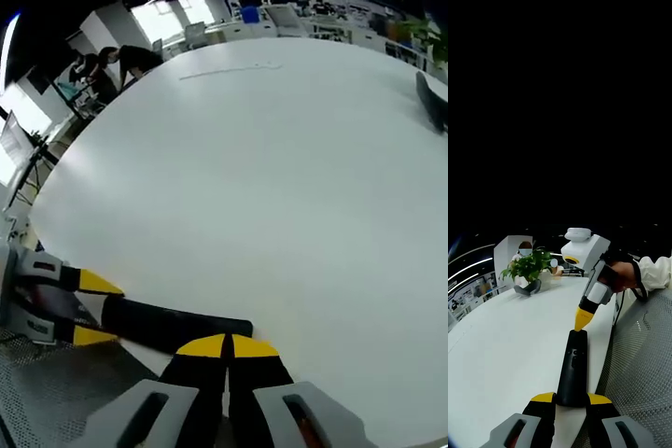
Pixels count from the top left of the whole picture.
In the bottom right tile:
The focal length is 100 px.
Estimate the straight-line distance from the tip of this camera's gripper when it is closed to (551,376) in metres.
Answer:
0.034

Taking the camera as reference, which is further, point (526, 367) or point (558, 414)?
point (526, 367)

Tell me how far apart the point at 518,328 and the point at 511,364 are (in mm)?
121

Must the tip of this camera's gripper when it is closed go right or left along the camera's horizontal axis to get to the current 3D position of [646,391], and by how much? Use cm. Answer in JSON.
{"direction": "right", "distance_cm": 8.4}

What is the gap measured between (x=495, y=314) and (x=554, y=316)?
30.6cm

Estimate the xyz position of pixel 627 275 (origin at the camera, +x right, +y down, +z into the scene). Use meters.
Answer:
(0.113, -0.111, 0.119)

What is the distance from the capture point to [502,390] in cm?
12.3

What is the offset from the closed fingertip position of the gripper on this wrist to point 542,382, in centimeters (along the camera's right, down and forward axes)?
(-3.9, 0.9, 1.4)

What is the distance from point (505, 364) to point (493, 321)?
0.843ft

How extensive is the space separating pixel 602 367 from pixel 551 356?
90mm

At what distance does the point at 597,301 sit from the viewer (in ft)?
0.450

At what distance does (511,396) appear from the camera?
0.115 m

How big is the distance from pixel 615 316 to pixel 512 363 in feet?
1.017

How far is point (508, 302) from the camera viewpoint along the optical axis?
0.494m

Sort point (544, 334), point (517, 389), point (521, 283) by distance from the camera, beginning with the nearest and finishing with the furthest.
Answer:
point (517, 389) < point (544, 334) < point (521, 283)

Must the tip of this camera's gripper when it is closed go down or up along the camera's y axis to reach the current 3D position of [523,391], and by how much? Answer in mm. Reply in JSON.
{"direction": "down", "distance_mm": 20}

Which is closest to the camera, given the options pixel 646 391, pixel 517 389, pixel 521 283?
pixel 646 391

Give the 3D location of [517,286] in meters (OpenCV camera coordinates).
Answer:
(-0.235, -0.268, 0.452)

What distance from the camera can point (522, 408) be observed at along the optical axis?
0.336 ft

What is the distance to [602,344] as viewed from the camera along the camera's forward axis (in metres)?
0.184

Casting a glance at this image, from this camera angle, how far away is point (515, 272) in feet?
1.671

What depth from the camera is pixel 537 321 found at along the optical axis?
0.275 m

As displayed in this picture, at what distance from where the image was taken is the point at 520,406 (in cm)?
10.4

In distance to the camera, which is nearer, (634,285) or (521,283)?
(634,285)

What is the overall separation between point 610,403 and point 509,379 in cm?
15.1

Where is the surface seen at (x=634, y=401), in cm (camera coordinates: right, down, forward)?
(8.6, 7.5, 7.1)

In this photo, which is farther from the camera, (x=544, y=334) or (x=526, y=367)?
(x=544, y=334)
